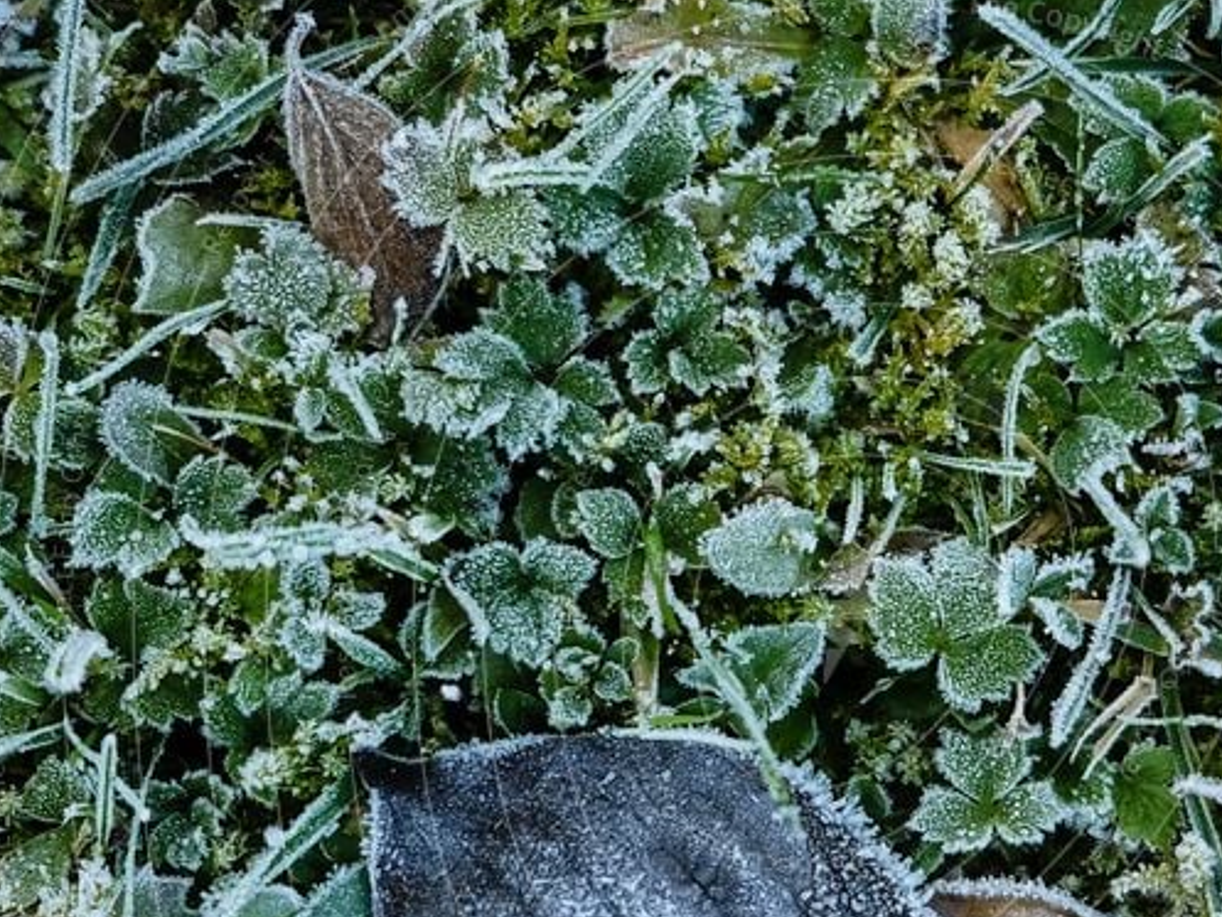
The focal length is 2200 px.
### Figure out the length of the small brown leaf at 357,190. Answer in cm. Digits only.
3.6

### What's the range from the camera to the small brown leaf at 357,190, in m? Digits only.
0.249

